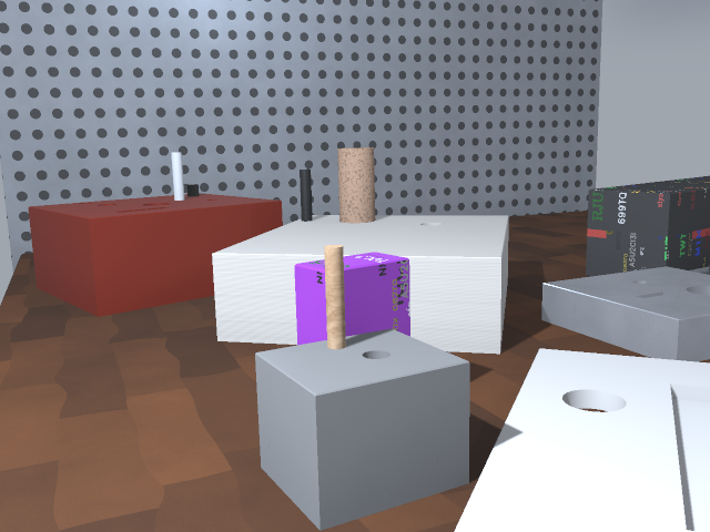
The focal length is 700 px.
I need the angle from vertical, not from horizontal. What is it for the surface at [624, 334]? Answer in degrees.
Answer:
0°.
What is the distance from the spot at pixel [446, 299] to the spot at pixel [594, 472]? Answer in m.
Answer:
0.178 meters.
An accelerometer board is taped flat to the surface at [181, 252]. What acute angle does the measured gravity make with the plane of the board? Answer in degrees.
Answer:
0°.
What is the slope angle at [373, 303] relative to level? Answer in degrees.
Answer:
90°.
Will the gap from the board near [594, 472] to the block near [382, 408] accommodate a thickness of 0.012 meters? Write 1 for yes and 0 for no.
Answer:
0
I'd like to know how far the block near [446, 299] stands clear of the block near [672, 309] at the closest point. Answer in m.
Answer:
0.026 meters.
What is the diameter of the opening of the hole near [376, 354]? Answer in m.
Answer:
0.011 meters.
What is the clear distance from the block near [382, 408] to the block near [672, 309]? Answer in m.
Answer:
0.178 meters.
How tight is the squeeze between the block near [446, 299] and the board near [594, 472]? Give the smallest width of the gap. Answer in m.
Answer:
0.027 meters.
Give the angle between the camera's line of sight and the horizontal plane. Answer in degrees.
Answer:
10°.
